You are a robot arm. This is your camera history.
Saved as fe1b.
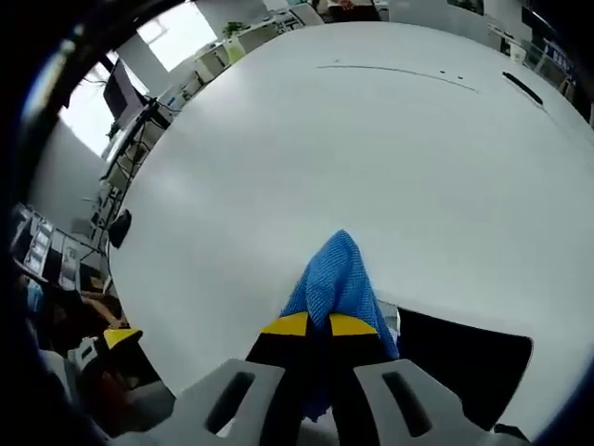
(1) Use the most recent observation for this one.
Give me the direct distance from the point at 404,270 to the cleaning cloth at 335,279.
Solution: Best guess: 59 mm.
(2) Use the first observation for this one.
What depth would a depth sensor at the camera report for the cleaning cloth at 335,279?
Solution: 107 mm or so.
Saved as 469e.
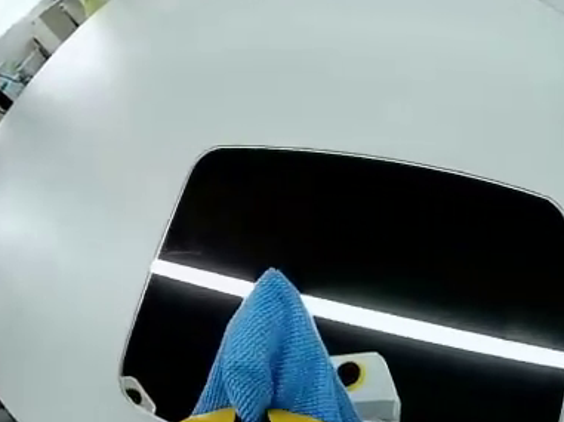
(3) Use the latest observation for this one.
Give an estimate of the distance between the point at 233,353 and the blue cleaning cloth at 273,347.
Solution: About 15 mm, straight-line.
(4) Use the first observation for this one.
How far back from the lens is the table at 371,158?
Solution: Estimated at 174 mm.
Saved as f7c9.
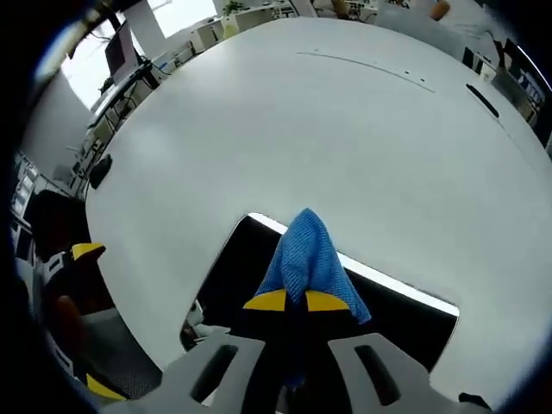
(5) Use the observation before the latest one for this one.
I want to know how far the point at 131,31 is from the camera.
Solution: That's 409 mm.
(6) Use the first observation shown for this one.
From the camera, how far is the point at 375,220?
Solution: The depth is 150 mm.
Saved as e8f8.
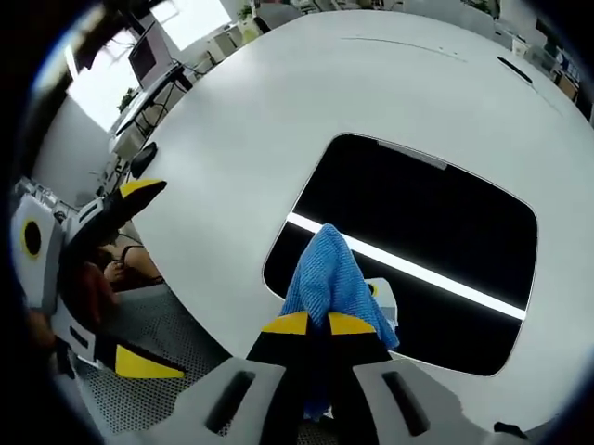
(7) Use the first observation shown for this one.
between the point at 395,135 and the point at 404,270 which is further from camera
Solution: Looks like the point at 395,135.
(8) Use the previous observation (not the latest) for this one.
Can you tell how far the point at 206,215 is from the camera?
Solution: Estimated at 172 mm.
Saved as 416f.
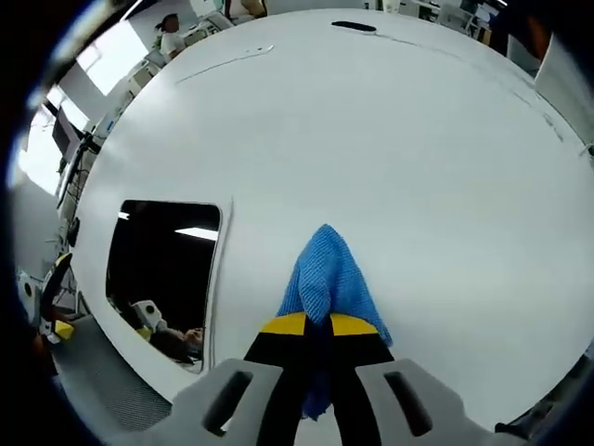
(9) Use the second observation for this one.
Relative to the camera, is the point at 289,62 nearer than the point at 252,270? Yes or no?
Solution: no
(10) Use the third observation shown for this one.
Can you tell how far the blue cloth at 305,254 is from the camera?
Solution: The camera is 110 mm from the blue cloth at 305,254.
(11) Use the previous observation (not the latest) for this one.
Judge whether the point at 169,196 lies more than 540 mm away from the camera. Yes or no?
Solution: no
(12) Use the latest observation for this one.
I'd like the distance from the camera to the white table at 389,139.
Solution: Approximately 153 mm.
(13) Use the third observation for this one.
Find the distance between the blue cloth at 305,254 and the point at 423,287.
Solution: It's about 113 mm.
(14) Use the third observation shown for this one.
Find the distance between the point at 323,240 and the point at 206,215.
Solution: Roughly 118 mm in a straight line.
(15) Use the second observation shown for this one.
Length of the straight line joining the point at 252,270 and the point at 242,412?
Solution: Roughly 78 mm.
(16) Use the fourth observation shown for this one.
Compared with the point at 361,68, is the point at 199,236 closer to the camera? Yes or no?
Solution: yes
